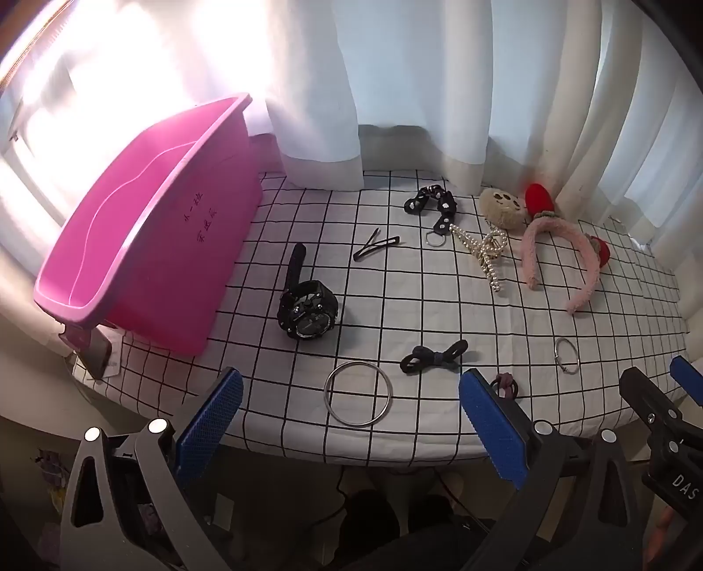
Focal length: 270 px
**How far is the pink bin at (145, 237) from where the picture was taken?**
~16.7 centimetres

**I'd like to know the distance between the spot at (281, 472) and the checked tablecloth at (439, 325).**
~93.7 centimetres

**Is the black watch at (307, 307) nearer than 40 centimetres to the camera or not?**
yep

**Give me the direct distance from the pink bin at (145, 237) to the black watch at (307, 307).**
~16.9 centimetres

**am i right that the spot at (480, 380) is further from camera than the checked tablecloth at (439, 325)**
nope

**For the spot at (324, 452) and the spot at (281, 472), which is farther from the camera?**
the spot at (281, 472)

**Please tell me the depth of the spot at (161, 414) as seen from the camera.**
~26.9 centimetres

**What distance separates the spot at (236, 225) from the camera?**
~34.6 centimetres

